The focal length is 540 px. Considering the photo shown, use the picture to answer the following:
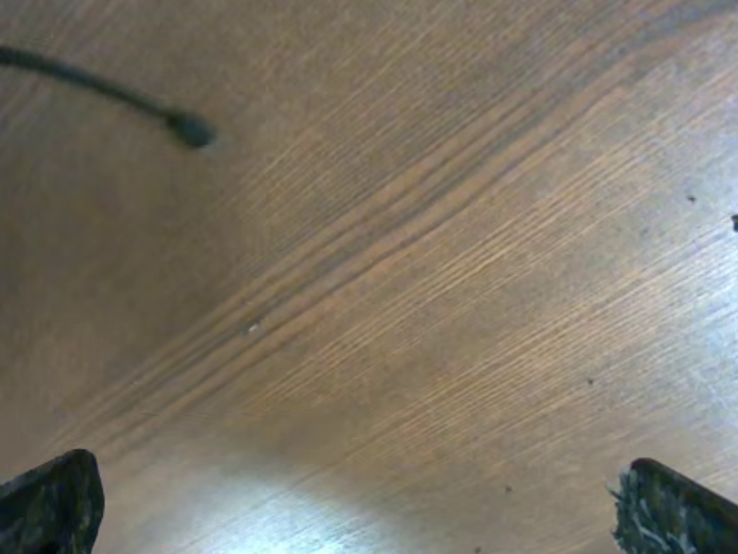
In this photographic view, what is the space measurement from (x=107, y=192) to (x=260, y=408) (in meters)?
0.14

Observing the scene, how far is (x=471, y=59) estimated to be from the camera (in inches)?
8.79

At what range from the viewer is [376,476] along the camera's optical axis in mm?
289

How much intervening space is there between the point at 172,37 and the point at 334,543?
278 mm

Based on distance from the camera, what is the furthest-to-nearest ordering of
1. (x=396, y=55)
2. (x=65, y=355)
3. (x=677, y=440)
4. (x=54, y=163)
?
(x=65, y=355) > (x=54, y=163) > (x=677, y=440) > (x=396, y=55)

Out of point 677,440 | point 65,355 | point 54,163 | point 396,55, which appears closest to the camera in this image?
point 396,55

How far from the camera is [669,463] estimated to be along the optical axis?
254 millimetres

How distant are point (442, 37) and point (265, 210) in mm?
111

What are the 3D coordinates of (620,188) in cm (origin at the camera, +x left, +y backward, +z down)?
(-10.5, -22.5, -3.7)

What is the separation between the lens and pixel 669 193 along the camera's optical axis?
222 mm

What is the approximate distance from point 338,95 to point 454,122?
0.05 m

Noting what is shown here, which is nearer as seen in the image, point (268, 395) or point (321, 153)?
point (321, 153)

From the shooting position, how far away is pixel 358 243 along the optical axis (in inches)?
10.03

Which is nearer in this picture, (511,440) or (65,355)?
(511,440)

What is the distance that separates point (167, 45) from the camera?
24.8 centimetres

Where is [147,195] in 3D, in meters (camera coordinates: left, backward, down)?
(0.111, -0.271, -0.041)

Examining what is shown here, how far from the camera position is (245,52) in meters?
0.24

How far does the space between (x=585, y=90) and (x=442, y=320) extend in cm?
11.6

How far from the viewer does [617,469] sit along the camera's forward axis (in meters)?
0.26

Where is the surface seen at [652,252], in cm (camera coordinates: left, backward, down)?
(-12.1, -22.9, -1.1)

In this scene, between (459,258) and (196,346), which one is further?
(196,346)

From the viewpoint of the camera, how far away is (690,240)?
22.5cm

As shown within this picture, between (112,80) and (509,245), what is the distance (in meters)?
0.20
